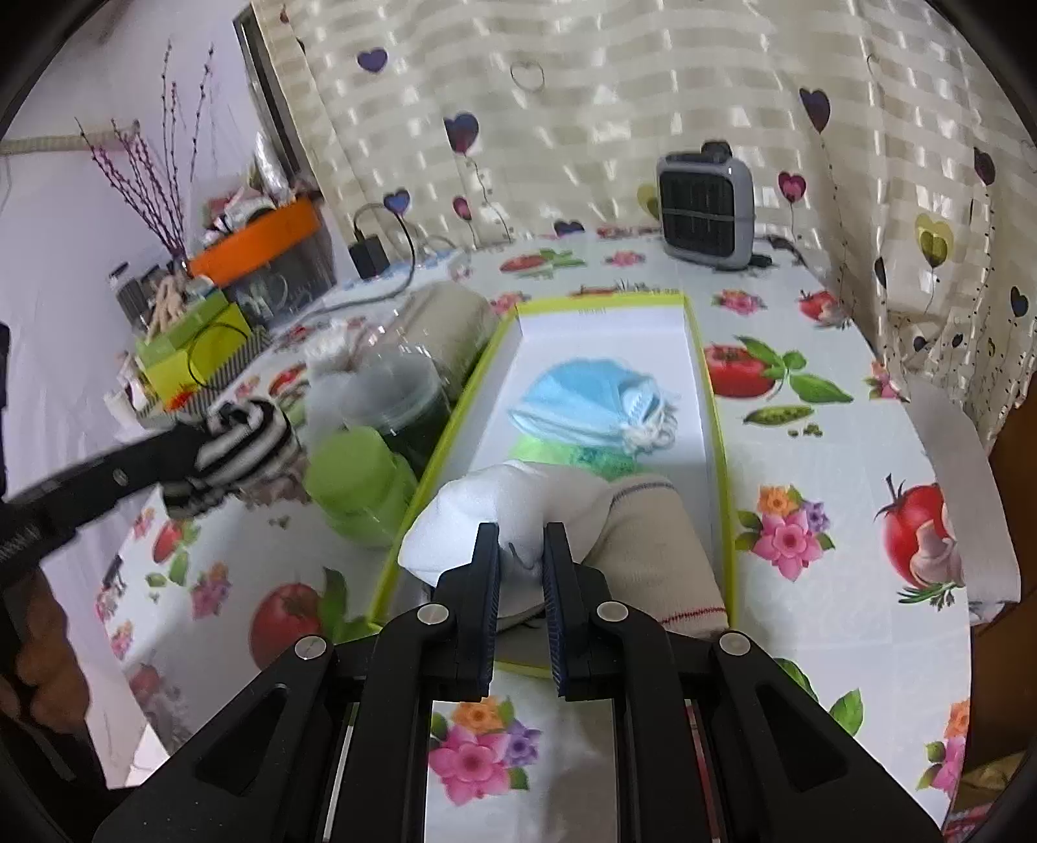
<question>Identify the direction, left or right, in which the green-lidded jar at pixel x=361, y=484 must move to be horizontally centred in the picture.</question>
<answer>right</answer>
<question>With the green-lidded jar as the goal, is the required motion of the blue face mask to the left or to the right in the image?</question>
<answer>left</answer>
